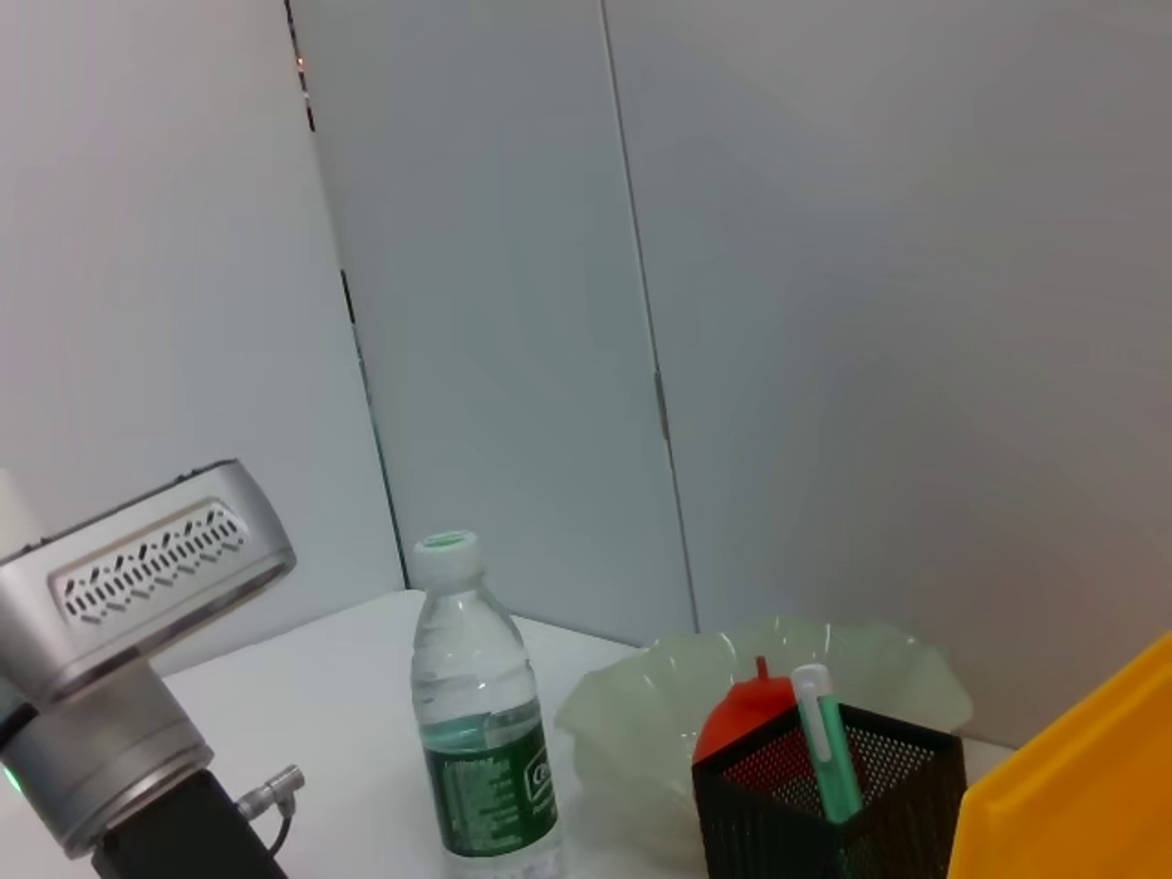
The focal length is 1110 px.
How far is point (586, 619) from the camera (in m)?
0.883
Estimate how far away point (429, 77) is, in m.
0.853
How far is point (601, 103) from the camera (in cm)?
71.9
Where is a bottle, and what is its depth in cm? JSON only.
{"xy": [473, 685], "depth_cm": 52.1}
